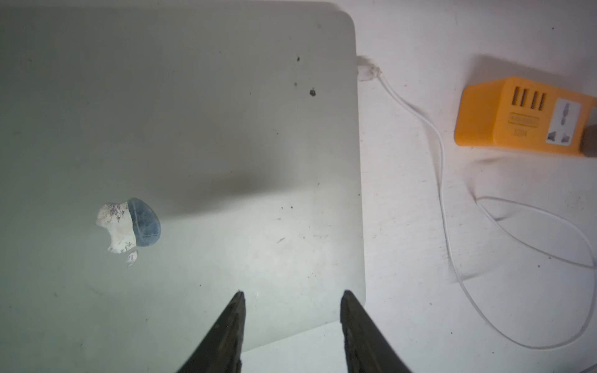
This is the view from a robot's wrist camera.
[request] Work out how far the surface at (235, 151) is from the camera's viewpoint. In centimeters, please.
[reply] 13.0cm.
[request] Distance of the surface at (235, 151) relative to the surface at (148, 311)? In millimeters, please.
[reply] 111mm.
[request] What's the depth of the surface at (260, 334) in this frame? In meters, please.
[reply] 0.156m.
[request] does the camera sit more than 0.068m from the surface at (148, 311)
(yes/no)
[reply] Yes.
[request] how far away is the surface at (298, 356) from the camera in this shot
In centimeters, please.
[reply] 18.5cm.
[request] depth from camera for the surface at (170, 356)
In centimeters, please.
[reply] 14.1cm.
